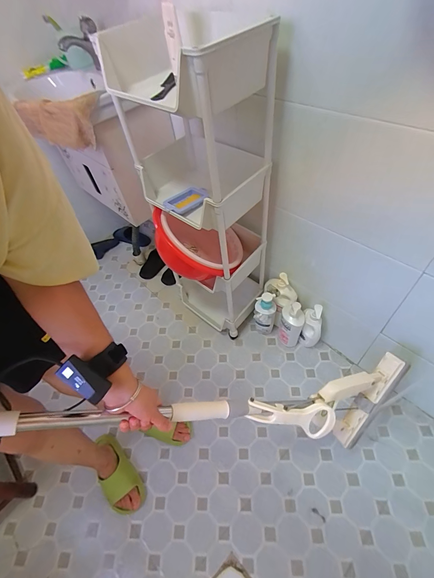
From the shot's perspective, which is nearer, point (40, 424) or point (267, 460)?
point (40, 424)

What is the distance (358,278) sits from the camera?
0.833m

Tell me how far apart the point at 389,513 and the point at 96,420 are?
926 millimetres

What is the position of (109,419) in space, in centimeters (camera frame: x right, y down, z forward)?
(-17.0, 20.7, 43.5)

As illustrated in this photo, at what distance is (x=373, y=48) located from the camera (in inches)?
20.22

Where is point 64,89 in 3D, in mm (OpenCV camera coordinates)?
(-567, -742, 1019)

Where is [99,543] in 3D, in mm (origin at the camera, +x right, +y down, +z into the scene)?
(-360, 778, 839)

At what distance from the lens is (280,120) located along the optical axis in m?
0.684

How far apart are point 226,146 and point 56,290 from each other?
638mm

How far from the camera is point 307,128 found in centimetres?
65.0

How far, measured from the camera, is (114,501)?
2.863 ft

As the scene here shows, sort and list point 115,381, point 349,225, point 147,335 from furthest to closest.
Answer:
1. point 147,335
2. point 349,225
3. point 115,381

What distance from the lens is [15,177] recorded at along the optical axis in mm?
212

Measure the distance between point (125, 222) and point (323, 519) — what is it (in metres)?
1.706

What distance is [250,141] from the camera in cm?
77.3

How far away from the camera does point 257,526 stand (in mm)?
830

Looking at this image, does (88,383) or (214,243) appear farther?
(214,243)

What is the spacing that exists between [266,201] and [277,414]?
58.8 cm

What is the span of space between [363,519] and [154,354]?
88.5 cm

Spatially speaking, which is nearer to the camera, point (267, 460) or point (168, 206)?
point (168, 206)

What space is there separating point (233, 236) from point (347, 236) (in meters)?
0.382

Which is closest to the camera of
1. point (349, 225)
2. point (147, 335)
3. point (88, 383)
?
point (88, 383)

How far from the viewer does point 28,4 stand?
98.9 centimetres
